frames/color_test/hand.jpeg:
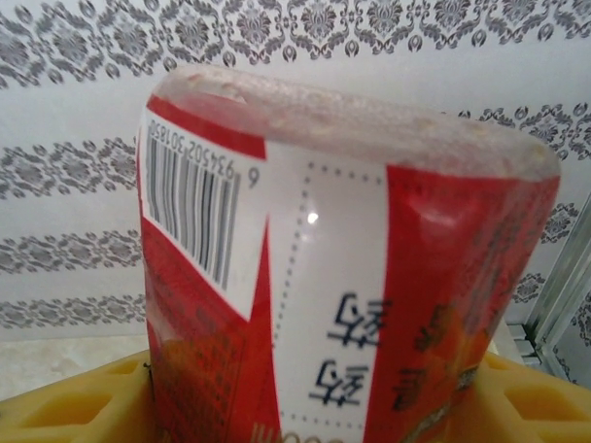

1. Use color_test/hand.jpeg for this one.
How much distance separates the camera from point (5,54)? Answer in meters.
0.378 m
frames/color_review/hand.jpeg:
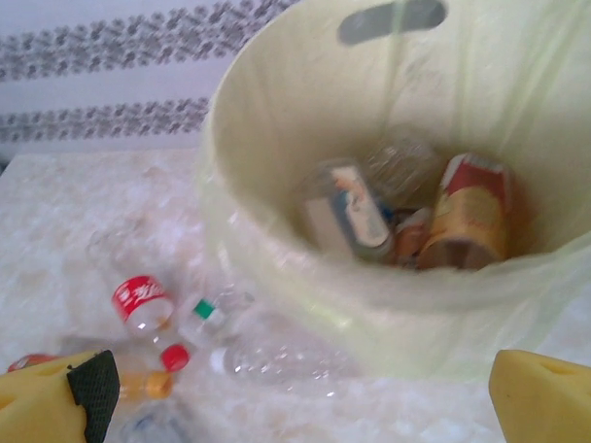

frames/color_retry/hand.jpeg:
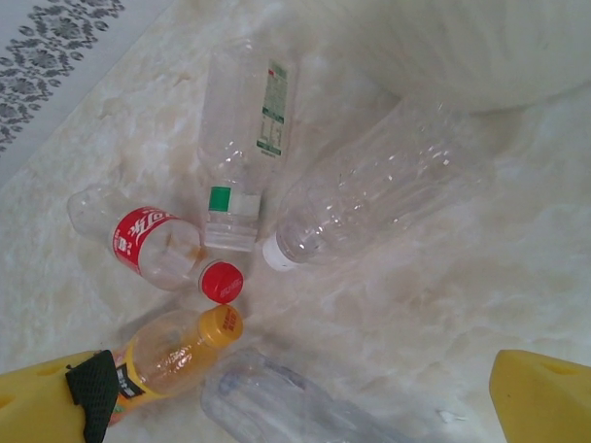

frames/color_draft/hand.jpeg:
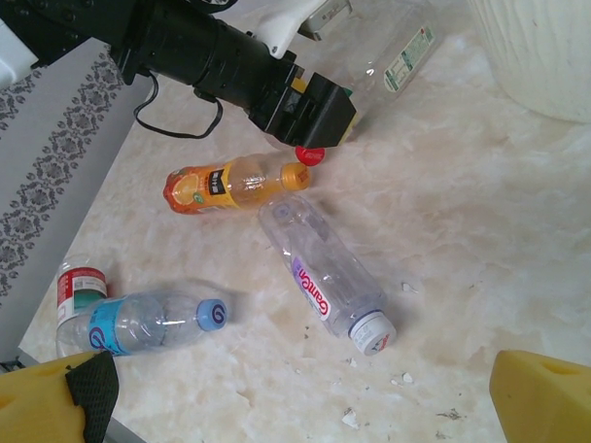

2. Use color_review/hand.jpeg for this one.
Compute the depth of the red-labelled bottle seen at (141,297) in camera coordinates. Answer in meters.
0.474 m
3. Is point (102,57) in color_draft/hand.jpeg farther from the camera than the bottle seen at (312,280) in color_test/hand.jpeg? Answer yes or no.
Yes
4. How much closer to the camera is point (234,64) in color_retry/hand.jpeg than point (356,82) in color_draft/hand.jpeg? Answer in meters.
0.115 m
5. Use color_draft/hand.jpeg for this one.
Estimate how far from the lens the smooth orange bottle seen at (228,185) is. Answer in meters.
0.429 m
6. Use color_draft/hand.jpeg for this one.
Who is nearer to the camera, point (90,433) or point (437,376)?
Point (90,433)
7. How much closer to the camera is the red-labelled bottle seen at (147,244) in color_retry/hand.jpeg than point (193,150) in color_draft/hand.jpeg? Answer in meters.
0.304 m
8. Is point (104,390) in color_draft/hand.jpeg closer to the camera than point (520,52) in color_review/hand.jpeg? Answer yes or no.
Yes
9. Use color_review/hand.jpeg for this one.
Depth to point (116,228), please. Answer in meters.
0.628 m
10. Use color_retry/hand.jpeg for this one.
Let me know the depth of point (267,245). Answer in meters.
0.280 m
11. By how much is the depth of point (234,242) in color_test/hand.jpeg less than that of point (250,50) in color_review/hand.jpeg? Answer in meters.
0.225 m
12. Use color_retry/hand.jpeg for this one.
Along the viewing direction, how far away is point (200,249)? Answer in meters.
0.348 m
